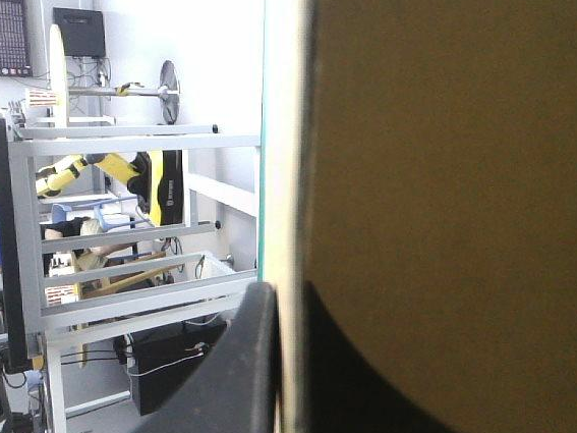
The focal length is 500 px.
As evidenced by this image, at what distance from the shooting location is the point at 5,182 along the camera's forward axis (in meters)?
1.137

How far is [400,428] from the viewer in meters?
0.065

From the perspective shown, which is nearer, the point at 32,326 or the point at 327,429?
the point at 327,429

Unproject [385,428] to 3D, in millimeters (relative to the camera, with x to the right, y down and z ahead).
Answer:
(12, 26, 65)

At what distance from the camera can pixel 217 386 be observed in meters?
0.077

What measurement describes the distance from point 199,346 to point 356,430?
239.5 cm

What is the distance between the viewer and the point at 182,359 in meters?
2.329

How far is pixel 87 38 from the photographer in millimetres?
3899

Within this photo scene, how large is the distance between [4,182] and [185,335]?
4.409 feet

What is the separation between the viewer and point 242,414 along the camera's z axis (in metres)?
0.069

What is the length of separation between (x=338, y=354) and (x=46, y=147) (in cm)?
130.4

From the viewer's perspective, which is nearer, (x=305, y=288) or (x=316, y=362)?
(x=316, y=362)

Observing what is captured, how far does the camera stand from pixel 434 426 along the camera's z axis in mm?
65

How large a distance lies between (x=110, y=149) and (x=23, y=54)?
315.9 centimetres

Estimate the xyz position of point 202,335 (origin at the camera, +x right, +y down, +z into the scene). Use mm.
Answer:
(-399, 548, 2355)

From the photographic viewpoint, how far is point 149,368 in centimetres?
226.2

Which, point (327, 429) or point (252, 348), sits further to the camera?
point (252, 348)
